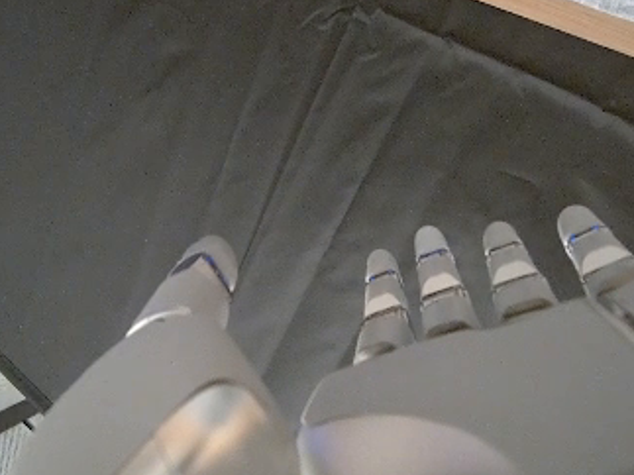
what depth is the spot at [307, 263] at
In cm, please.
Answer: Around 58.7 cm.
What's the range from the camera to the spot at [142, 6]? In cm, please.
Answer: Around 65.4 cm.
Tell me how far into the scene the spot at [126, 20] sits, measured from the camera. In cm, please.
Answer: Around 66.6 cm.
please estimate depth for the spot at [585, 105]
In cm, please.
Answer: Around 47.1 cm.
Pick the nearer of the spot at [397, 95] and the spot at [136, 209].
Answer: The spot at [397, 95].
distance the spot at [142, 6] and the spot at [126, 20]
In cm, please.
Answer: Around 3.4 cm.
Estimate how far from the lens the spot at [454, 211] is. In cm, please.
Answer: Around 52.0 cm.
